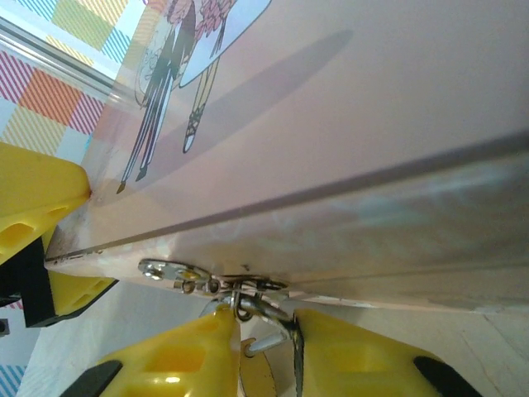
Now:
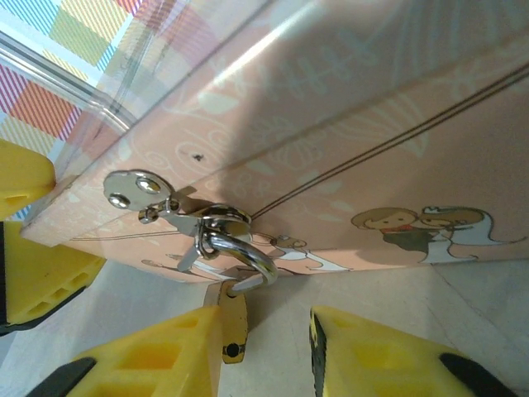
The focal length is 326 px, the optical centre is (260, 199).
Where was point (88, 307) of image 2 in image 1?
[112, 300]
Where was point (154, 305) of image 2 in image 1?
[180, 306]
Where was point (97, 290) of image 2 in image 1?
[120, 285]
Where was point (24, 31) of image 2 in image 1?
[26, 16]
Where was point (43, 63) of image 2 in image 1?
[47, 49]
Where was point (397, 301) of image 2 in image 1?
[431, 329]
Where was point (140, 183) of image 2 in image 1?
moved
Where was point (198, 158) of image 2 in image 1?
moved
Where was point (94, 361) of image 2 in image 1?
on the gripper
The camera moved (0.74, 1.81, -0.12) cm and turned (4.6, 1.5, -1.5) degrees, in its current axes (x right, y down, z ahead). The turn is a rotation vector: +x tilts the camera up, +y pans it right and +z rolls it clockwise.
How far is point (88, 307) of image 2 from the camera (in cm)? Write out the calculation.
Match in image 1: (112, 300)
Lens distortion: small
With the camera's turn undone = (112, 300) rotated by (-4.6, -1.5, 1.5) degrees = (94, 327)
Parallax in y = 327 - 307 = 20 px
Pixels from centre = 327 - 199 = 128 px
Depth = (focal length * move down - pixels from centre * move ahead) / parallax = (326 * 1.81 - 128 * (-0.12)) / 20 = (590.06 - (-15.36)) / 20 = 605.42 / 20 = 30.3 cm
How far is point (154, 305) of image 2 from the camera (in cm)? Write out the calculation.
Match in image 1: (180, 306)
Lens distortion: small
With the camera's turn undone = (180, 306) rotated by (-4.6, -1.5, 1.5) degrees = (165, 334)
Parallax in y = 334 - 305 = 29 px
Pixels from centre = 334 - 199 = 135 px
Depth = (focal length * move down - pixels from centre * move ahead) / parallax = (326 * 1.81 - 135 * (-0.12)) / 29 = (590.06 - (-16.2)) / 29 = 606.26 / 29 = 20.9 cm
